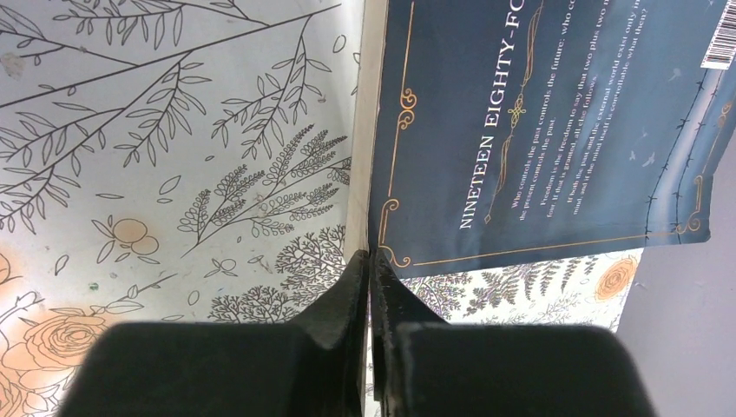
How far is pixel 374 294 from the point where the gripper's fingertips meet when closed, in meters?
0.050

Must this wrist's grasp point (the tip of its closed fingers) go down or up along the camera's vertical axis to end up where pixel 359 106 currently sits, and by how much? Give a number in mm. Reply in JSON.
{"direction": "up", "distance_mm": 58}

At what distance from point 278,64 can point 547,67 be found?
4.19 inches

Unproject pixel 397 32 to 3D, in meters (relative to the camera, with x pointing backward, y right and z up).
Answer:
(-0.127, 0.009, 0.061)

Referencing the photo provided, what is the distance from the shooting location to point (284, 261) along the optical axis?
0.524 feet

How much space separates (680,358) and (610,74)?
0.950ft

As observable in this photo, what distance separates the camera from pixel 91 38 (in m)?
0.102

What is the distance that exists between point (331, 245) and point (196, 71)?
0.085m

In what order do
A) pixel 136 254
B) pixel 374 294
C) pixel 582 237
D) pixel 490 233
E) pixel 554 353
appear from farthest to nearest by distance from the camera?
pixel 582 237 > pixel 490 233 > pixel 136 254 > pixel 374 294 > pixel 554 353

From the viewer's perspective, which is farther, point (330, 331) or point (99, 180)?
point (99, 180)

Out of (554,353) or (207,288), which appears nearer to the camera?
(554,353)

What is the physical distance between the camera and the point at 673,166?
200 mm

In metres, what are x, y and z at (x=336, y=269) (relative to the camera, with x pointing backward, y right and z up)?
(-0.173, -0.016, -0.026)

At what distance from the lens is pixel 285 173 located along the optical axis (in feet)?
0.463

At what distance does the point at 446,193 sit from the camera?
0.533 feet

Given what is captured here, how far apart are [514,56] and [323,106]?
7.6cm

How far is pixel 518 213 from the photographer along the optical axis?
0.600 ft

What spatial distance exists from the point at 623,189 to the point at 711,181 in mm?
64

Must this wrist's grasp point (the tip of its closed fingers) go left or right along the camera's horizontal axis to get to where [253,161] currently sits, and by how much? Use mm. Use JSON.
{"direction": "left", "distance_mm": 41}

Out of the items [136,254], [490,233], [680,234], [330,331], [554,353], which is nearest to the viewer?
[554,353]

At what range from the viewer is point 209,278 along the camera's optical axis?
0.492 ft

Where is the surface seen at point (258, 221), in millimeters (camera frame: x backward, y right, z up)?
(-146, -44, -3)

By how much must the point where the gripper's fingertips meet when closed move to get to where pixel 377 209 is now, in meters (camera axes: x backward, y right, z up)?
(-0.005, 0.003, 0.020)

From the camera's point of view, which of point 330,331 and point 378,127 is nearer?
point 330,331

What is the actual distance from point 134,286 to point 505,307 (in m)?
0.205

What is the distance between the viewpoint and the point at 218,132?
12.5 centimetres

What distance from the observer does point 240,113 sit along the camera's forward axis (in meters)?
0.125
